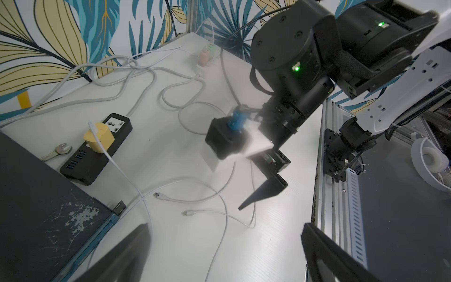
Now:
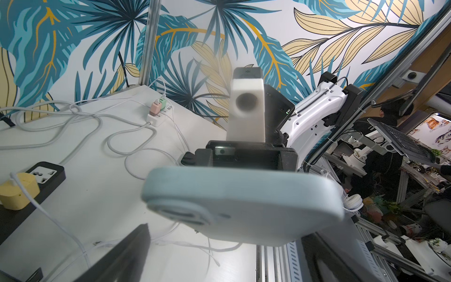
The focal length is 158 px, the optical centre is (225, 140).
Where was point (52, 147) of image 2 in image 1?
[119, 101]
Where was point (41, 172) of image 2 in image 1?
[114, 123]
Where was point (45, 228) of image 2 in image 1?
[123, 169]
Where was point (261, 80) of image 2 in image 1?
moved
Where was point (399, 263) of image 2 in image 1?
out of view
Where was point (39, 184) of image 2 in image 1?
[112, 132]
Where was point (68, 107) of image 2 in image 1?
[127, 62]
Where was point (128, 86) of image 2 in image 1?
[177, 35]
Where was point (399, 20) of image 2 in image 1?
out of view
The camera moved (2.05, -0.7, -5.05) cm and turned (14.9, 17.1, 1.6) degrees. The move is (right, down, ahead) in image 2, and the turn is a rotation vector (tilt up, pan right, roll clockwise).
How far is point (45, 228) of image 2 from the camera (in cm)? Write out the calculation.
Same point in image 1: (123, 169)
Lens distortion: small, but non-square pixels can throw off triangulation
Depth by eye ~ 29.5 cm
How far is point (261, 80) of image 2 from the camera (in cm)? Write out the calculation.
Same point in image 1: it moved, so can't triangulate
Depth by eye ~ 15.1 cm
